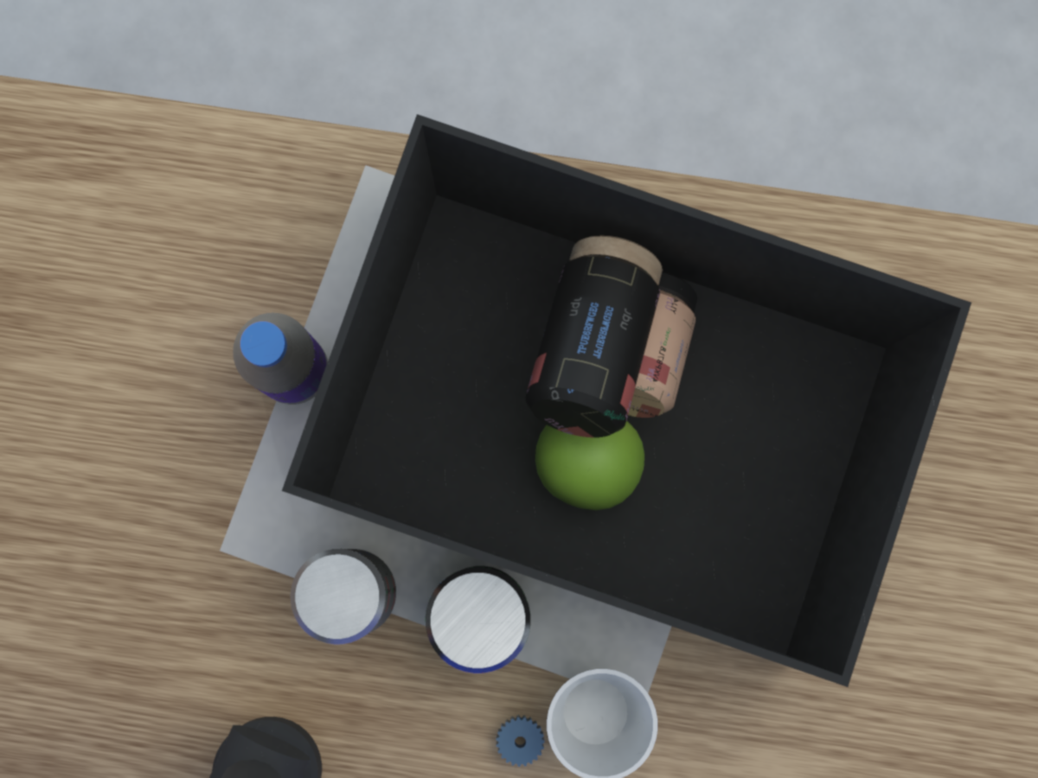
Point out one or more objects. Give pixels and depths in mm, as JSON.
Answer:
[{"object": "jar", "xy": [595, 337], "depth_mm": 1135}, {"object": "cup", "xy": [602, 724], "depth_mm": 1269}]

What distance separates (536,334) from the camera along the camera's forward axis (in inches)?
51.13

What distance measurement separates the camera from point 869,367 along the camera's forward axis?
1298 mm

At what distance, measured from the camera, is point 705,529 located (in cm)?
128.5

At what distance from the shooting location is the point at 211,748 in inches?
50.05

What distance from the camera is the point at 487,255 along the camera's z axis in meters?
1.304

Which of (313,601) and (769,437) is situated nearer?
(313,601)

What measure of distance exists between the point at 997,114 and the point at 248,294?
102.7 cm

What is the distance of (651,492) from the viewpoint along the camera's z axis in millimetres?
1287

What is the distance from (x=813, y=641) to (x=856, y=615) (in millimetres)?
116

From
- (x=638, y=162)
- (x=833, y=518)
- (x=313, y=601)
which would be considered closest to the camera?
(x=313, y=601)

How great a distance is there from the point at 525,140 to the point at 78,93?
28.17 inches

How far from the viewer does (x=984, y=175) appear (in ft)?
6.357

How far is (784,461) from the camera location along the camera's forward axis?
1.290 m

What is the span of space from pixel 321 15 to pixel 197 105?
667 millimetres

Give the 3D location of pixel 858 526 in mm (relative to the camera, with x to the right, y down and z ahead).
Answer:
(237, 96, 1170)

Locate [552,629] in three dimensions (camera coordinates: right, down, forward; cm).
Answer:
(2.5, 18.4, 128.0)
